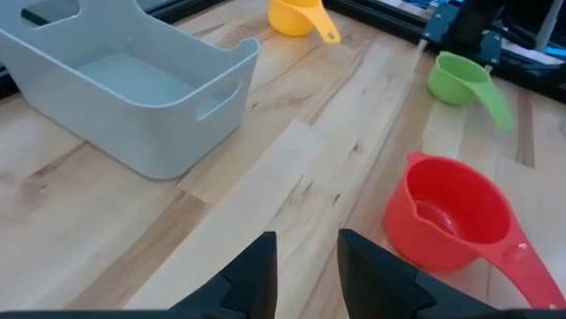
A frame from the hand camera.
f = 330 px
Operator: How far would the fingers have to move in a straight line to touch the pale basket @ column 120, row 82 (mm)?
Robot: The distance from the fingertips to the pale basket @ column 120, row 82 is 321mm.
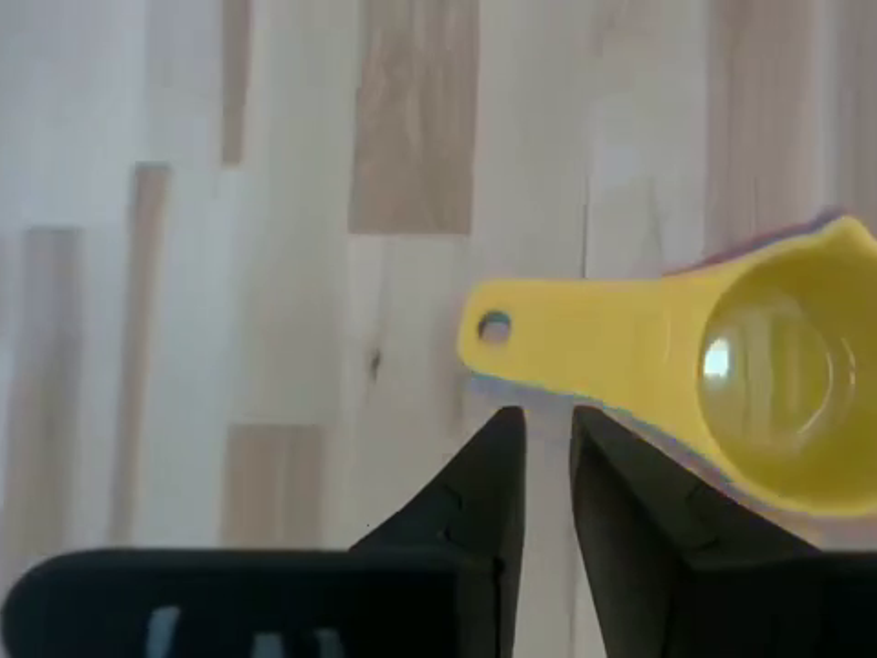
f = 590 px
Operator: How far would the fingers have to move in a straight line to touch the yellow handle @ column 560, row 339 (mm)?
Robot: The distance from the fingertips to the yellow handle @ column 560, row 339 is 77mm.
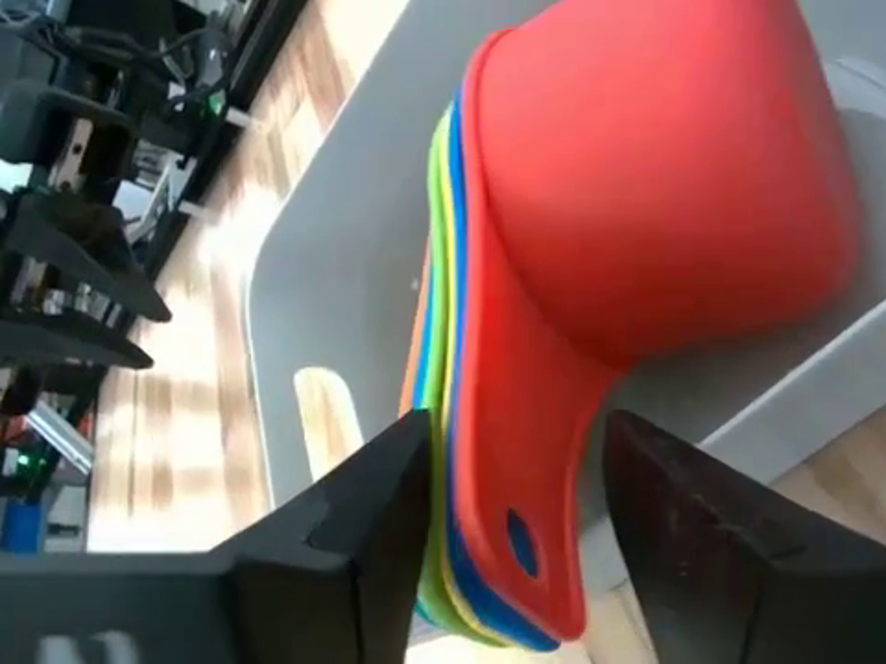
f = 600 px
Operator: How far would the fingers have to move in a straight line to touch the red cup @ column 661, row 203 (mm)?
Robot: The distance from the fingertips to the red cup @ column 661, row 203 is 47mm.
